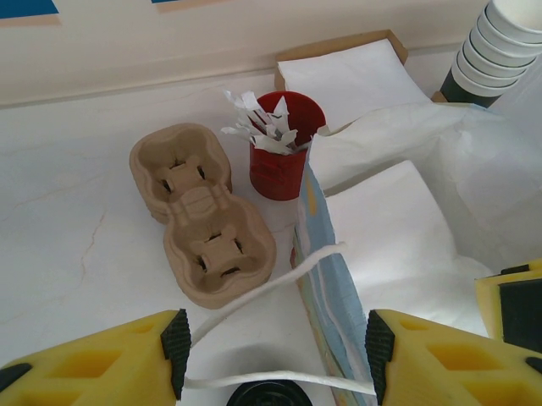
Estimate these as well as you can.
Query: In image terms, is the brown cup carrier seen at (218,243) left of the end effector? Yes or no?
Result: Yes
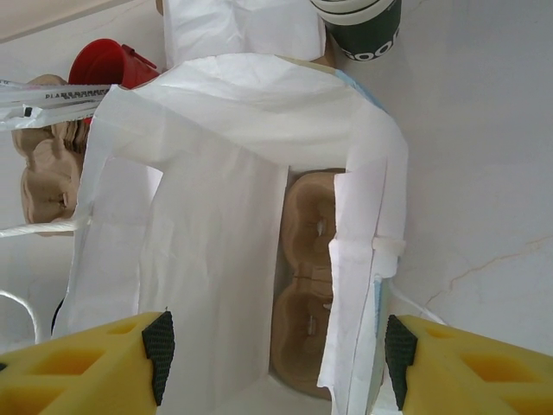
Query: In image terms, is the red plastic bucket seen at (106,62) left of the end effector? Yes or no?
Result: Yes
